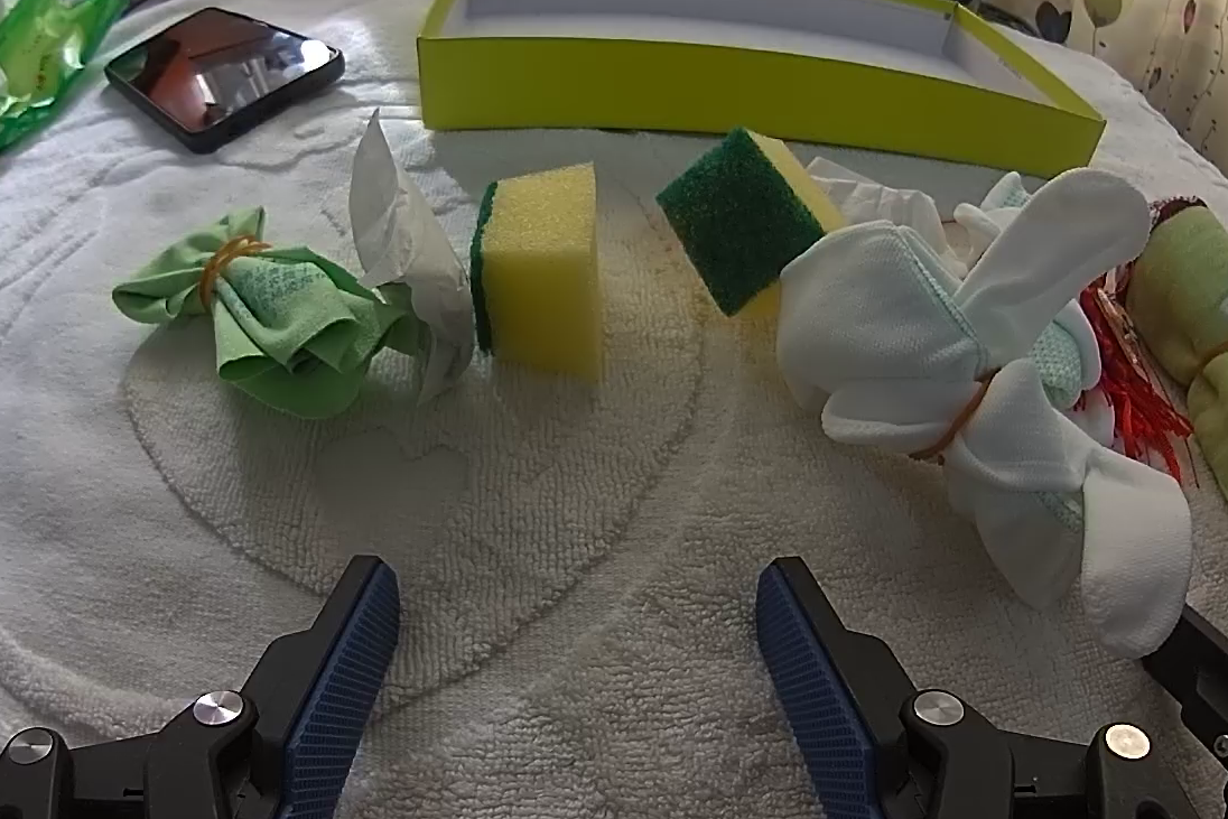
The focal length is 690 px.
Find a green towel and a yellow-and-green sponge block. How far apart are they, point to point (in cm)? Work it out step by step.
Green towel: pixel (300, 332), depth ≈ 12.9 cm
Yellow-and-green sponge block: pixel (537, 286), depth ≈ 14.2 cm
Offset across the image ≈ 4.7 cm
Depth offset = 14.2 - 12.9 = 1.3 cm
Total distance = √(offset across the image² + depth offset²) = √(4.7² + 1.3²) = 4.9 cm
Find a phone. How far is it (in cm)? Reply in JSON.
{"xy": [214, 73], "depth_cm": 25.3}
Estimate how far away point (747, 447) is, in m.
0.143
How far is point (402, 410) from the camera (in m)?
0.148
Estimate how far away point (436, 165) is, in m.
0.216
